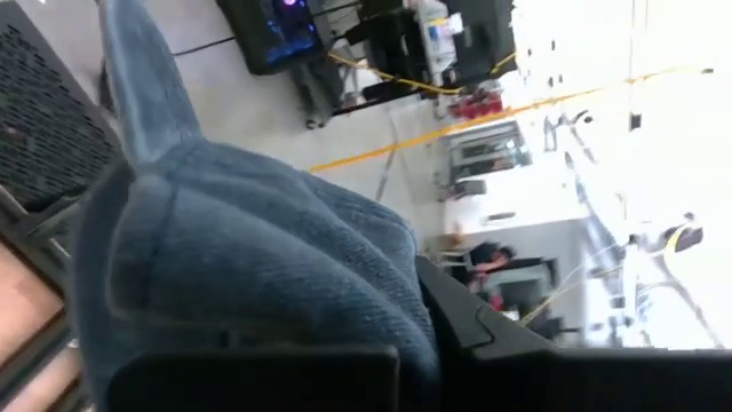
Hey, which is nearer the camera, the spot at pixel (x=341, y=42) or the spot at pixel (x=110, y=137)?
the spot at pixel (x=110, y=137)

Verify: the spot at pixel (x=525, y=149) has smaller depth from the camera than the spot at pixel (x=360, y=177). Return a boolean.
false

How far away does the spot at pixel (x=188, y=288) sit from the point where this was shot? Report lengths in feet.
0.2 ft

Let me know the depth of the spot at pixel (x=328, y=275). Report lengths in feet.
0.2 ft

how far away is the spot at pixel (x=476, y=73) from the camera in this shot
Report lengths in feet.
7.6 ft

